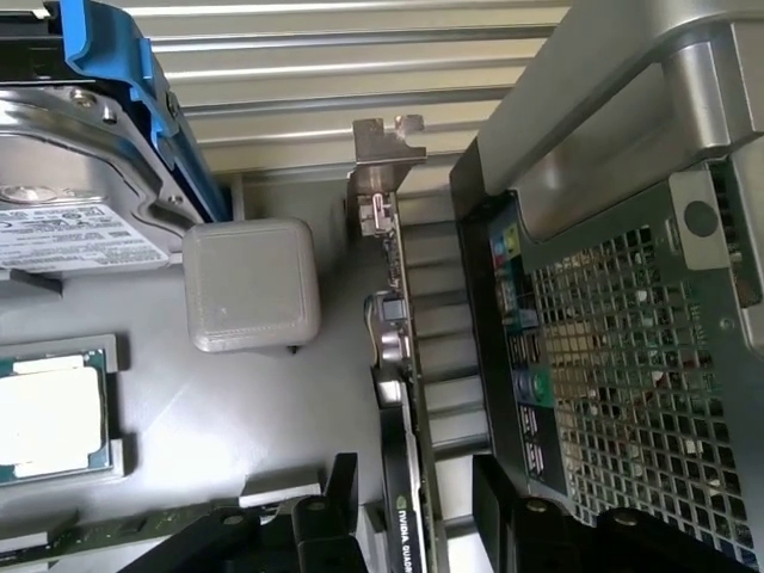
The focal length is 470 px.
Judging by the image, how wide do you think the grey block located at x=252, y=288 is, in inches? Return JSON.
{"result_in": 1.1}

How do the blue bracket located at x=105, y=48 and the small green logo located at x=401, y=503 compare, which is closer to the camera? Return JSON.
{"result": "blue bracket"}

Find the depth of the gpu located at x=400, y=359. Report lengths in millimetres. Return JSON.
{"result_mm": 166}

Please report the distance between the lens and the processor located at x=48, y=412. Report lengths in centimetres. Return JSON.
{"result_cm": 20.4}

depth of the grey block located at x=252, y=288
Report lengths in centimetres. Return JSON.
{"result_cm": 10.1}

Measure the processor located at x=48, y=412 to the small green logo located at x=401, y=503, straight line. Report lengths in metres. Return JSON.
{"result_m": 0.160}

